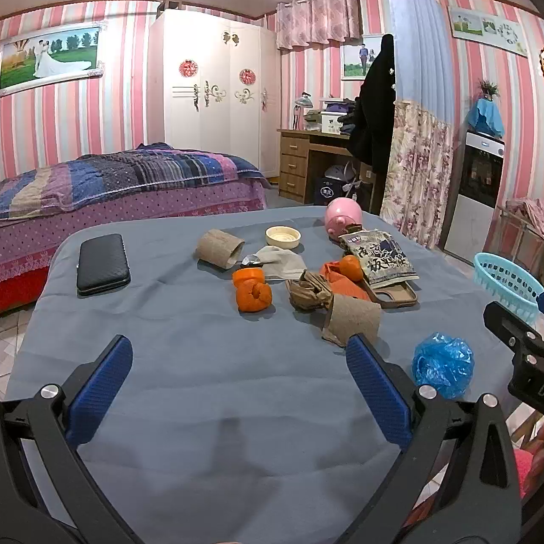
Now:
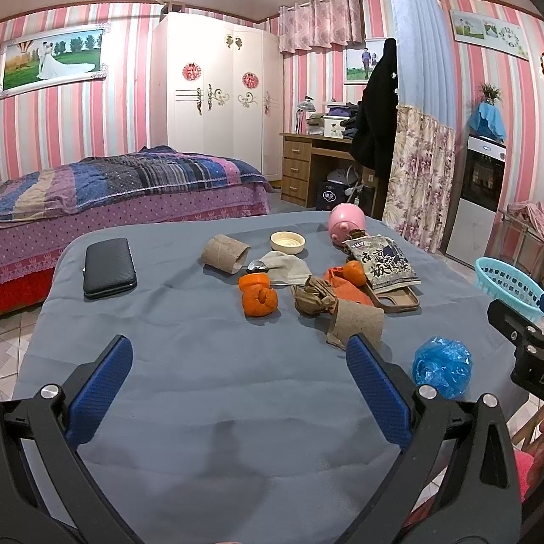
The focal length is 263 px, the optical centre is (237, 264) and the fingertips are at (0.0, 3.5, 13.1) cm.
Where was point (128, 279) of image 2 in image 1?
[121, 275]
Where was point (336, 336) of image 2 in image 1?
[332, 331]
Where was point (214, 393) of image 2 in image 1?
[206, 390]
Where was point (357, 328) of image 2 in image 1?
[353, 323]
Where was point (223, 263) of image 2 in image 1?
[218, 258]
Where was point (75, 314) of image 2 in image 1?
[67, 310]
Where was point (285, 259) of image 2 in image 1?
[280, 254]
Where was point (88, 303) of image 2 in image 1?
[81, 300]
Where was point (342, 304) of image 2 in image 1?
[338, 299]
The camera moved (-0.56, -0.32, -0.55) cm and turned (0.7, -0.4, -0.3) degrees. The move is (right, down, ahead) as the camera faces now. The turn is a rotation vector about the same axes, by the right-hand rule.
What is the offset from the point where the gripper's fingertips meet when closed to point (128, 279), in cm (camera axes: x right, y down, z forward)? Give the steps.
In image 1: (121, 275)
Lens distortion: small
Without the rotation = (121, 275) rotated by (-0.7, 0.4, 0.3) degrees = (123, 278)
Disparity in x = 123 - 128 = -5 px, too small to triangulate
Depth by eye ≈ 34.1 cm
Right of the camera ≈ -15.1 cm
Down from the camera ≈ 2.1 cm
Offset = (right, down, depth) - fingertips = (-15.1, 2.1, 34.1) - (0.0, 3.5, 13.1) = (-15.1, -1.4, 21.0) cm
Between the fingers? no
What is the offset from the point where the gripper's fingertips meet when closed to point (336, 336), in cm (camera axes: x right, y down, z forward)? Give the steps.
In image 1: (332, 331)
Lens distortion: small
Without the rotation = (332, 331) rotated by (-0.7, 0.4, 0.3) degrees = (334, 335)
Disparity in x = 334 - 336 = -2 px, too small to triangulate
Depth by eye ≈ 25.1 cm
Right of the camera ≈ 10.3 cm
Down from the camera ≈ 7.4 cm
Offset = (right, down, depth) - fingertips = (10.3, 7.4, 25.1) - (0.0, 3.5, 13.1) = (10.3, 3.9, 12.0) cm
Between the fingers? no
